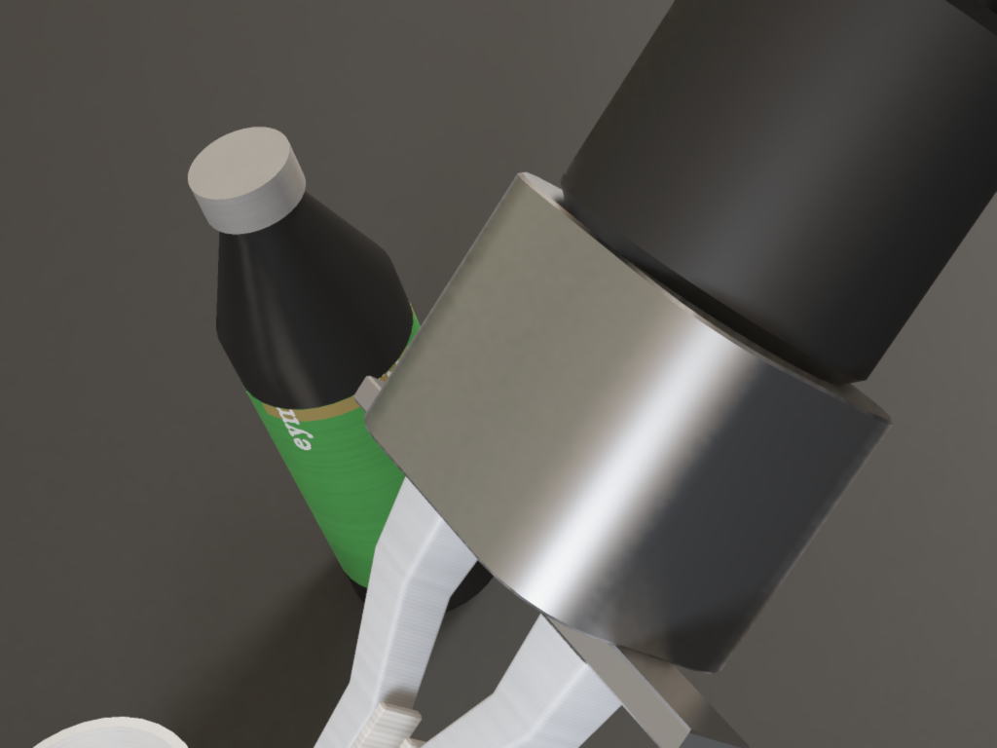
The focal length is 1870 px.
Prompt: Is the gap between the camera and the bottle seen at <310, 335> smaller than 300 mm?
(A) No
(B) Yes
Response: A

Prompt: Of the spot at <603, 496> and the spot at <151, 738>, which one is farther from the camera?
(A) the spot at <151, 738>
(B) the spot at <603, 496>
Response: A

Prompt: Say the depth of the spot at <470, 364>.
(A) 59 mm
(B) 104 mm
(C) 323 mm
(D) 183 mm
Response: C

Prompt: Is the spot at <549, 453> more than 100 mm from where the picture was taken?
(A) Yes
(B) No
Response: A

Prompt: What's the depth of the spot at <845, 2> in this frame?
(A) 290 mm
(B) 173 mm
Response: A

